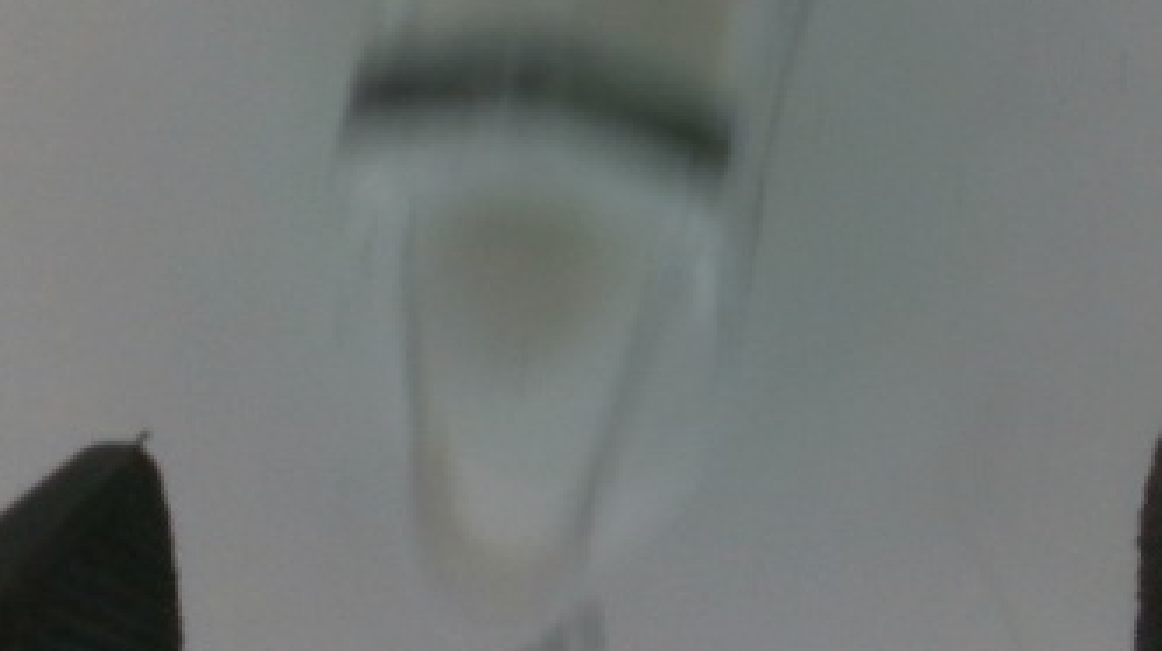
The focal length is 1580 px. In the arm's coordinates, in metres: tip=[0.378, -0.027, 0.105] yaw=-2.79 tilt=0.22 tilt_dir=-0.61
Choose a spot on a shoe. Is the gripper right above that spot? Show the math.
Shoe: pixel (568, 89)
Going straight down, the gripper lands at: (724, 257)
Gap right in the picture ≈ -0.015 m
Gap up in the picture ≈ 0.025 m
Picture right, in the arm's axes = (cos(yaw), sin(yaw)) = (cos(-2.79), sin(-2.79)) = (-0.939, -0.344)
Picture up, in the arm's axes = (-sin(yaw), cos(yaw)) = (0.344, -0.939)
Move = gap right * picture right + gap up * picture up = -0.015 * (-0.939, -0.344) + 0.025 * (0.344, -0.939) = (0.023, -0.018) m
New position = tip + move = (0.378, -0.027) + (0.023, -0.018) = (0.401, -0.045) m
Length of the move = sqrt(0.023^2 + (-0.018)^2) = 0.029 m
Lined up (within 0.02 m)? 0.029 >= 0.02, so no
